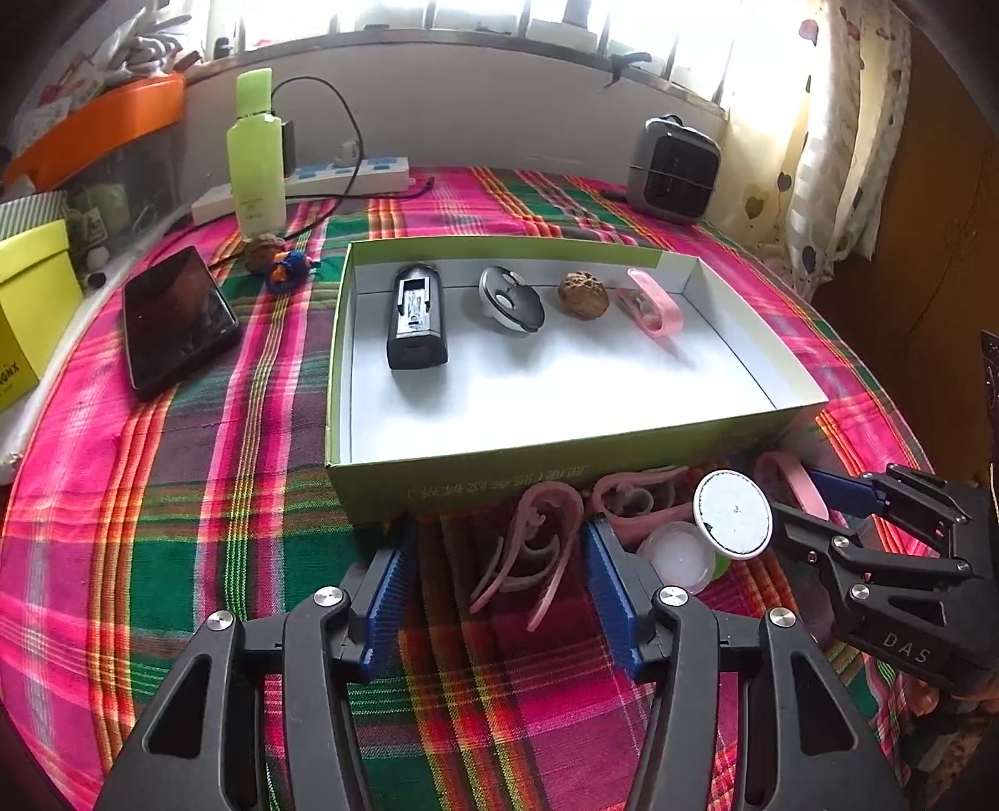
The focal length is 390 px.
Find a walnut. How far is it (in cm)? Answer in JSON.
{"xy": [582, 294], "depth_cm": 20.1}
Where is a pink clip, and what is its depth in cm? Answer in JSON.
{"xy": [653, 302], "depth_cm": 20.6}
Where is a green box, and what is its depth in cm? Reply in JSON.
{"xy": [758, 383], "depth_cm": 20.6}
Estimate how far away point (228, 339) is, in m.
0.168
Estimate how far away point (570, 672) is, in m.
0.101
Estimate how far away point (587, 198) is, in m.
0.409
